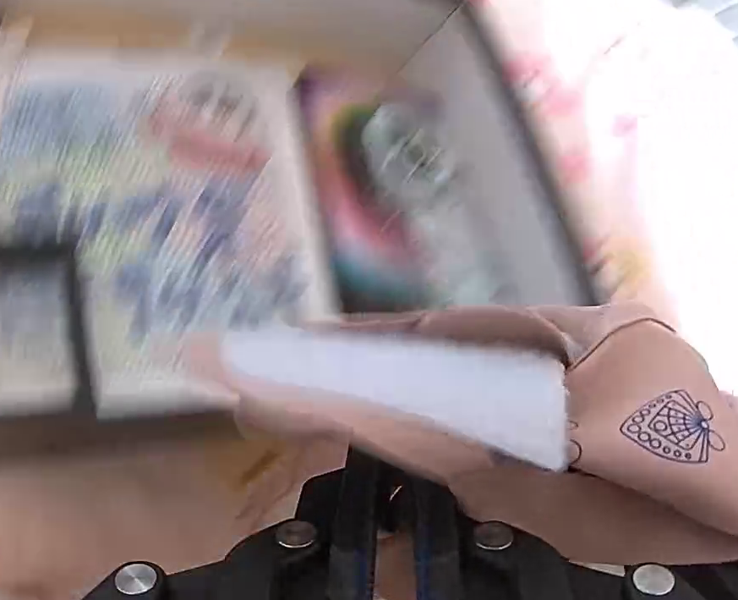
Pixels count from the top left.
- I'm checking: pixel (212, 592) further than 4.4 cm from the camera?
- yes
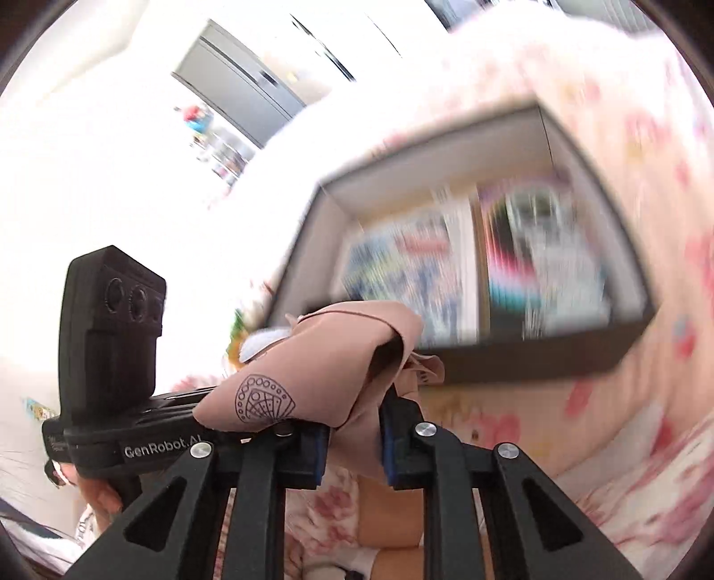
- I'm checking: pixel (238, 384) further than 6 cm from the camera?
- yes
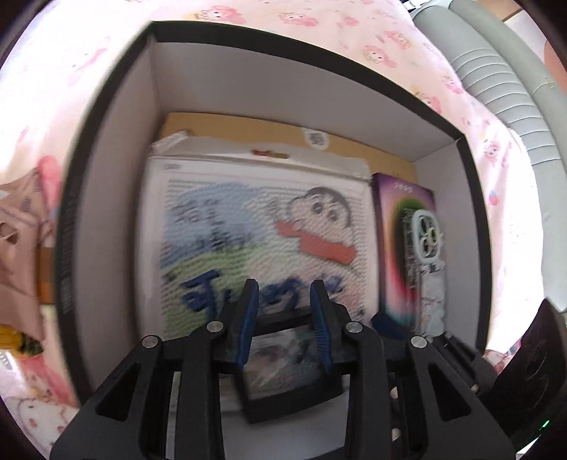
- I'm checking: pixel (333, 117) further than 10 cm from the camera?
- yes
